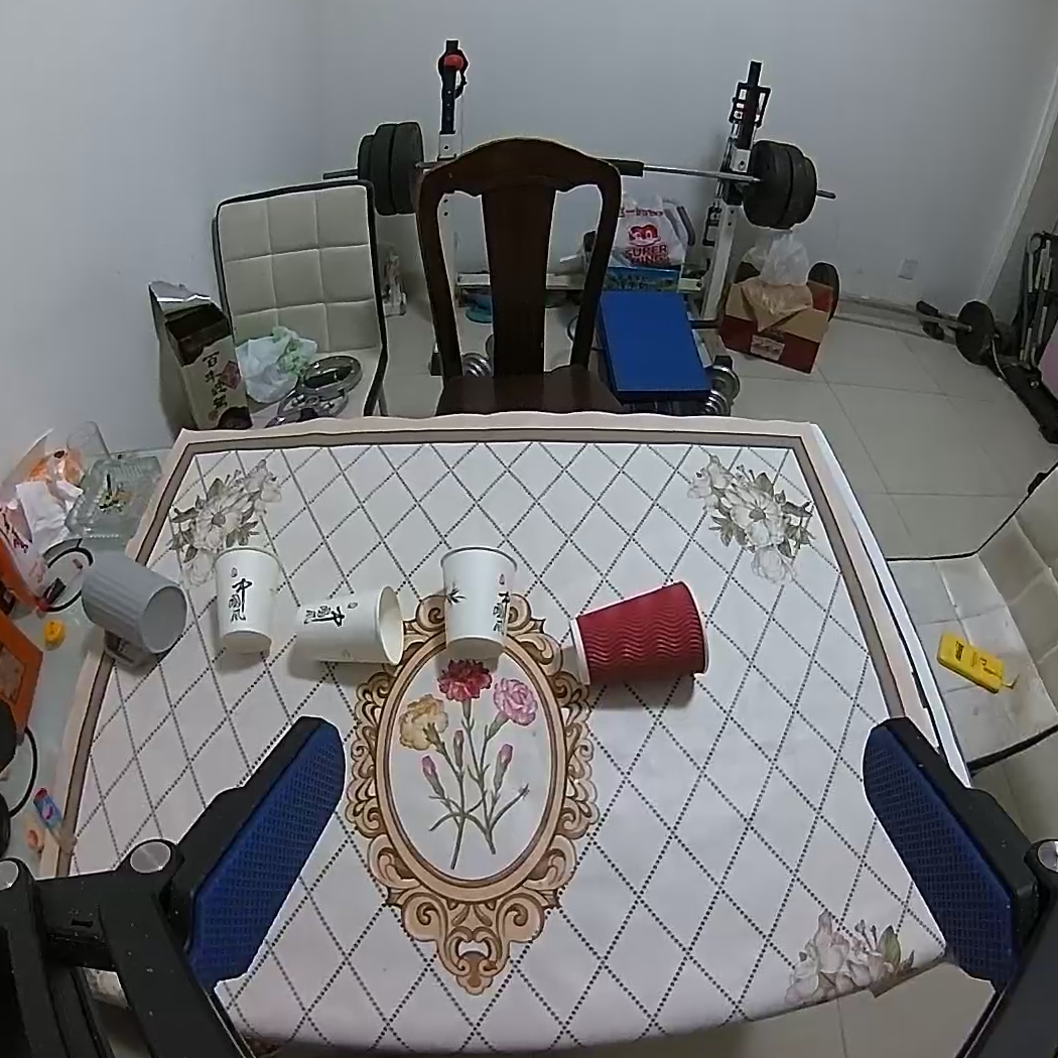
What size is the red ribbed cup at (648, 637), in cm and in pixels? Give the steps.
Real size ≈ 10.9 cm
Endpoints: (579, 654), (702, 624)
Size in the image = sqrt((702 - 579)^2 + (654 - 624)^2) = 127 px
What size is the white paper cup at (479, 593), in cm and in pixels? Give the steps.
Real size ≈ 10.1 cm
Endpoints: (479, 547), (479, 658)
Size in the image = 658 - 547 = 111 px
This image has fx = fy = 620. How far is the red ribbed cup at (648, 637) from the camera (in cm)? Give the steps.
Distance = focal length * real size / size in the image = 620 * 10.9 / 127 = 53.2 cm
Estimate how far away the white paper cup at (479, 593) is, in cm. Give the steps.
Distance = focal length * real size / size in the image = 620 * 10.1 / 111 = 56.4 cm
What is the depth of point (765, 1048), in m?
0.864
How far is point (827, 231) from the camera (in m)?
2.300
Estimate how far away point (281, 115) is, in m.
1.342
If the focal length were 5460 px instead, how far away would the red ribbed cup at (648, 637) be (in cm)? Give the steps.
Distance = focal length * real size / size in the image = 5460 * 10.9 / 127 = 468.6 cm
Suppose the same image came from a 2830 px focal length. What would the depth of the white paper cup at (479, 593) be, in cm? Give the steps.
Distance = focal length * real size / size in the image = 2830 * 10.1 / 111 = 257.5 cm
